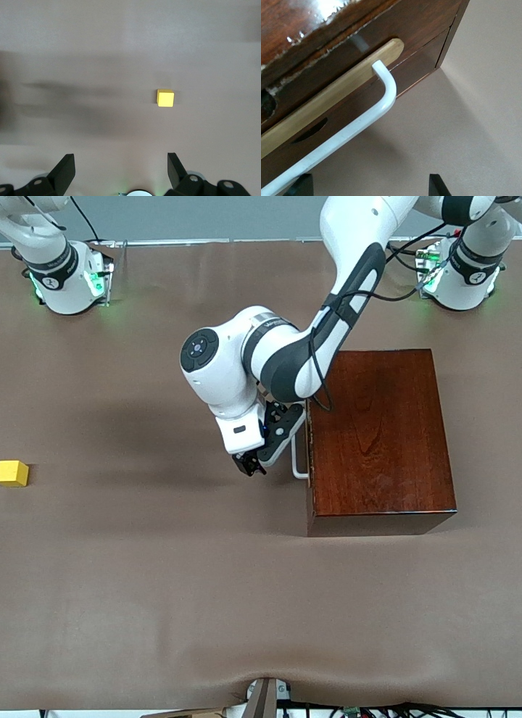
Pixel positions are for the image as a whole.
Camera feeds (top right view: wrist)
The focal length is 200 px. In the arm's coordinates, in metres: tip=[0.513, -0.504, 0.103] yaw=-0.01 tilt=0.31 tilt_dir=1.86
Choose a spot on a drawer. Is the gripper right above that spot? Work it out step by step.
Drawer: pixel (315, 110)
Spot straight below the gripper: (383, 171)
Error right in the image ≈ -0.033 m
Error up in the image ≈ 0.056 m
Image right, in the arm's axes = (cos(yaw), sin(yaw)) = (cos(-0.01), sin(-0.01)) = (1.000, -0.010)
Image up, in the arm's axes = (-sin(yaw), cos(yaw)) = (0.010, 1.000)
Move = error right · image right + error up · image up = -0.033 · (1.000, -0.010) + 0.056 · (0.010, 1.000) = (-0.032, 0.056) m
Target = tip + move = (0.513, -0.504) + (-0.032, 0.056) = (0.481, -0.448) m
Distance to move = √((-0.032)² + 0.056²) = 0.064 m
Lined up (within 0.02 m)? 0.064 ≥ 0.02, so no
